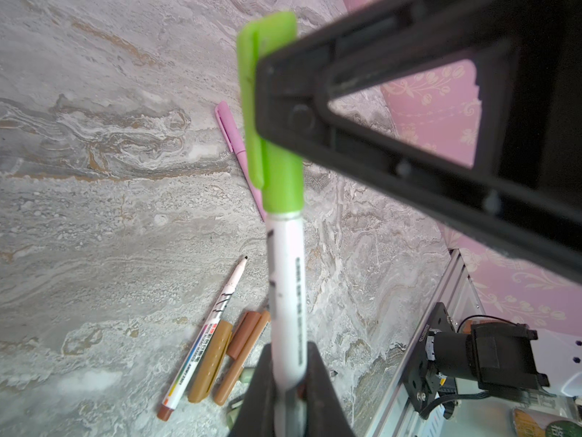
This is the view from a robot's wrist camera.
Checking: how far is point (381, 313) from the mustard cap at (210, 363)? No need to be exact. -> ~27 cm
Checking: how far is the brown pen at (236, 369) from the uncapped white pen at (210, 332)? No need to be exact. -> ~4 cm
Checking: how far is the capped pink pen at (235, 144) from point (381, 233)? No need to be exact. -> ~29 cm
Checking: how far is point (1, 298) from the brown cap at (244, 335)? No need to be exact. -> ~16 cm
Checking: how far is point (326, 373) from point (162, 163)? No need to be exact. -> ~22 cm
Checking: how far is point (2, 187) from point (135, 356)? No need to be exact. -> ~14 cm
